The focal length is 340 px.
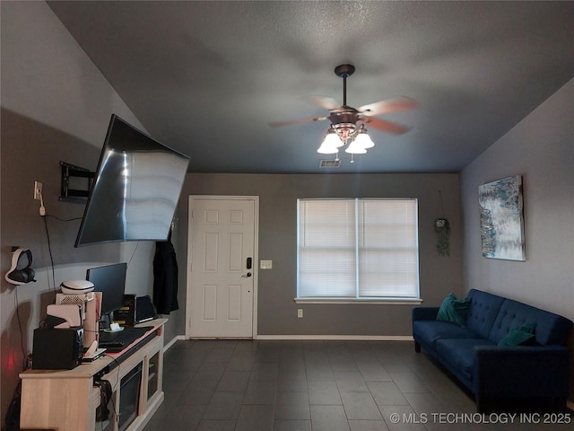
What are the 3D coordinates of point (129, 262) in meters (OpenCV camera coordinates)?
(-1.61, 0.48, 3.52)

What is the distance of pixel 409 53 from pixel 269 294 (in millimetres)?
3681

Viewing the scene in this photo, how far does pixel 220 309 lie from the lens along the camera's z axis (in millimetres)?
5066

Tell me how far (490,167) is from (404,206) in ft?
4.26

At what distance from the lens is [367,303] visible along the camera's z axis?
5.02 m

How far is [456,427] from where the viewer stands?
8.89ft

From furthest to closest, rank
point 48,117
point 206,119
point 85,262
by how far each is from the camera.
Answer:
point 206,119 > point 85,262 > point 48,117

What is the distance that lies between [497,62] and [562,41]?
1.27 feet

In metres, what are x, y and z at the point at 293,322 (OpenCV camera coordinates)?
(0.10, 1.57, 5.04)

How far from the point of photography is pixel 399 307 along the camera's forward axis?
5.01 metres

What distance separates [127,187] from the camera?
239 centimetres

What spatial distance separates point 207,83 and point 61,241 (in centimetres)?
164

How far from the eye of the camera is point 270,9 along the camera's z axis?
6.81 feet

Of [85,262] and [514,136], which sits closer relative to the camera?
[85,262]

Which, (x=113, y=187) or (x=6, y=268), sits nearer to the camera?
(x=6, y=268)

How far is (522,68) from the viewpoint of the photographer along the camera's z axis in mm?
2674

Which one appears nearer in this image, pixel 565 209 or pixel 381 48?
pixel 381 48

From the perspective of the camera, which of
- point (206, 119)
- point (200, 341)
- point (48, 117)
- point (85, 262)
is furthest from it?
point (200, 341)

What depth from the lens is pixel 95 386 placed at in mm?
1994

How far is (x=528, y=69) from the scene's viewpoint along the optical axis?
2.69 metres

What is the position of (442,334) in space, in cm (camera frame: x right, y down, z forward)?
(173, 132, 382)

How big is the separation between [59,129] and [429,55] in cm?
260

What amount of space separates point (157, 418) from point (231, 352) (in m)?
1.71
